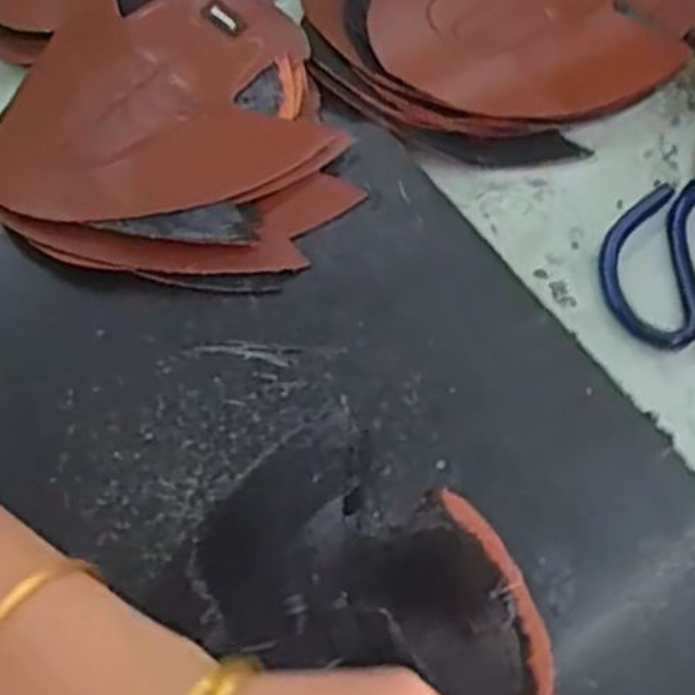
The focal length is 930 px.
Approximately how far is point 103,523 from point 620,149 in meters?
0.35

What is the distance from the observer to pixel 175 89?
497 millimetres

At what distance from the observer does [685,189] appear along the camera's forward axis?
20.71 inches

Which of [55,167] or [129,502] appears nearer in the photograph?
[129,502]

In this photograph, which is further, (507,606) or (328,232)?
(328,232)

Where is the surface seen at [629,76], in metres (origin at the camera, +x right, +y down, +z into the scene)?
(0.168, -0.162, 0.547)

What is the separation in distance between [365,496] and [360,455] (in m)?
0.02

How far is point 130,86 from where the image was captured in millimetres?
500

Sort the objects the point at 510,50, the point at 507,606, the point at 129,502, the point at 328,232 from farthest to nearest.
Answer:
the point at 510,50 → the point at 328,232 → the point at 129,502 → the point at 507,606

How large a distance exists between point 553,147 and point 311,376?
20.9 cm

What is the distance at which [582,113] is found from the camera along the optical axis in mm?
547

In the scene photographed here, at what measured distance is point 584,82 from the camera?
0.55 meters

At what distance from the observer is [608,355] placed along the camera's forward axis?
493 mm

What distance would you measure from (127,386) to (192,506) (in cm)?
6.9

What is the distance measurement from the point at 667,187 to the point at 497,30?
0.13 m

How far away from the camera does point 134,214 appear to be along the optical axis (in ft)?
1.53

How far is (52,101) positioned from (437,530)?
1.058 ft

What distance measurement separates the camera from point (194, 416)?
0.45m

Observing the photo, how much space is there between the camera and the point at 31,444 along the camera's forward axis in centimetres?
44.6

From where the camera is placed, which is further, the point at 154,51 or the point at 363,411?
the point at 154,51

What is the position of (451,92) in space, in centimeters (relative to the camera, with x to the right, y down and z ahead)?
(6.3, -15.4, 54.8)

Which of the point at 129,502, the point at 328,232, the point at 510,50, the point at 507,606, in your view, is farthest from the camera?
the point at 510,50

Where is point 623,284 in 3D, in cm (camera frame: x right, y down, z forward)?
(14.8, -3.5, 50.3)
